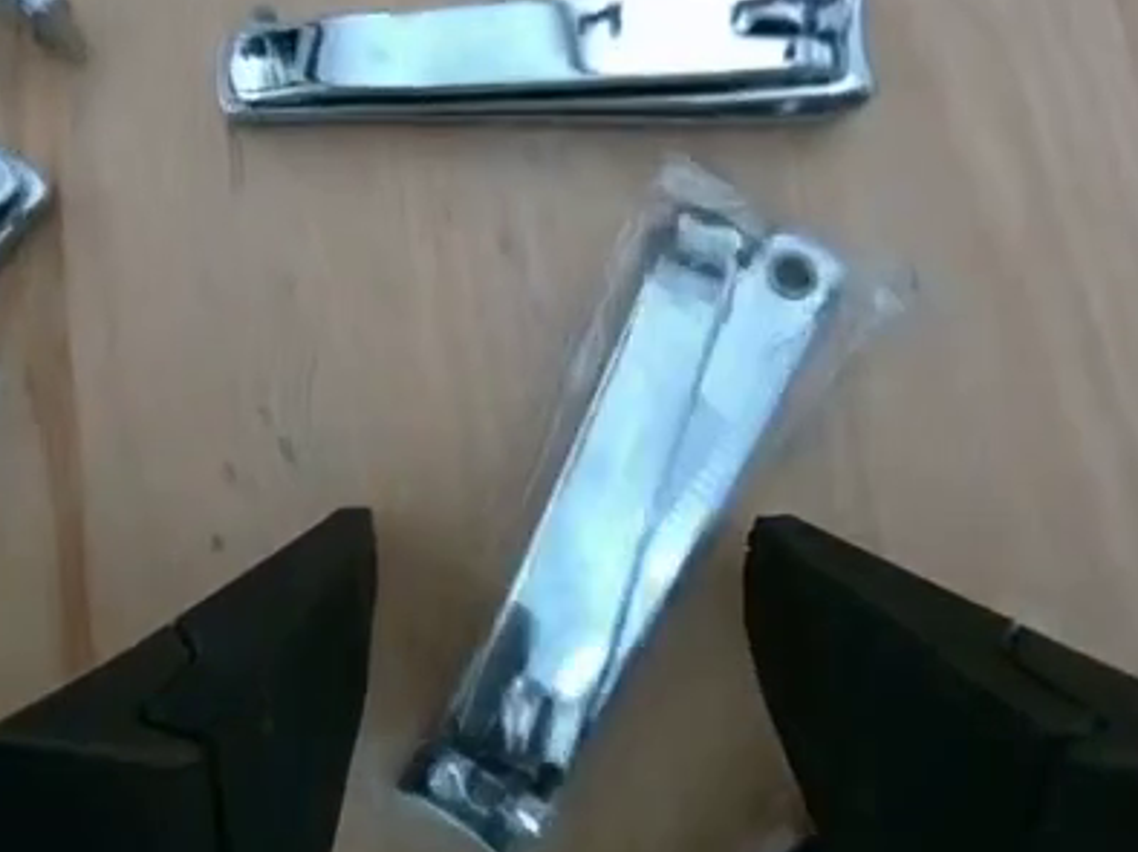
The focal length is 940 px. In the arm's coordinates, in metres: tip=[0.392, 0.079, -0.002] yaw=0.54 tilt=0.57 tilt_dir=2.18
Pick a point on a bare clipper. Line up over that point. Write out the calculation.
Bare clipper: at (544, 50)
Spot straight below the gripper: (552, 544)
Gap right in the image ≈ -0.001 m
Gap up in the image ≈ 0.057 m
Image right, in the arm's axes = (cos(yaw), sin(yaw)) = (cos(0.54), sin(0.54)) = (0.858, 0.514)
Image up, in the arm's axes = (-sin(yaw), cos(yaw)) = (-0.514, 0.858)
Move = gap right × image right + gap up × image up = -0.001 × (0.858, 0.514) + 0.057 × (-0.514, 0.858) = (-0.030, 0.048) m
Target = tip + move = (0.392, 0.079) + (-0.030, 0.048) = (0.362, 0.127) m
Length of the move = √((-0.030)² + 0.048²) = 0.057 m
Lined up before the move (within 0.02 m)? 0.057 ≥ 0.02, so no
